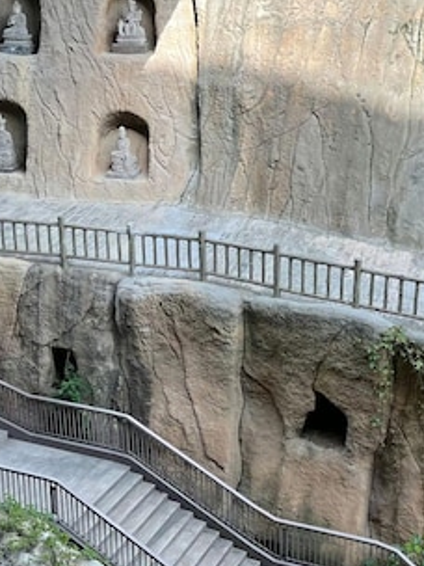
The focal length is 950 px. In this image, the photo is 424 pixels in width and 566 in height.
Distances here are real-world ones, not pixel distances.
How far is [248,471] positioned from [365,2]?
291 inches

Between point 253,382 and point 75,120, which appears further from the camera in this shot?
point 75,120

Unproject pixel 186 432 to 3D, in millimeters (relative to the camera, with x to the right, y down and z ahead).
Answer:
(-369, 2175, 13957)

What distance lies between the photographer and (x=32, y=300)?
14259 mm

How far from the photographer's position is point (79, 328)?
14.1m

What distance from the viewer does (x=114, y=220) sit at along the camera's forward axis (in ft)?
51.8

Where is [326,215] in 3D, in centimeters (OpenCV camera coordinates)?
(181, -108, 1497)

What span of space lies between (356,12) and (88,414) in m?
7.41

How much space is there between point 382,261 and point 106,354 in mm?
4321

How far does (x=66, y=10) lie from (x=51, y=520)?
9.34m

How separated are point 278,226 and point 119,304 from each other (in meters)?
3.11

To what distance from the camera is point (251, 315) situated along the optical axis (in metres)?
13.2

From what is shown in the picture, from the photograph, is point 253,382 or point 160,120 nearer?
point 253,382

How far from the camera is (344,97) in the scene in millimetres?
14687

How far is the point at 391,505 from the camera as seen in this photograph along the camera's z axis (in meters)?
13.6

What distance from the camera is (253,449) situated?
14.0 m

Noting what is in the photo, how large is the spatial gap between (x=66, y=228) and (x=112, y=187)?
1759 mm

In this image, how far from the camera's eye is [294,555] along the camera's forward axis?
540 inches

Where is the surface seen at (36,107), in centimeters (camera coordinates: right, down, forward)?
(-320, -320, 1700)

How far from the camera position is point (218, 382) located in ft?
44.5
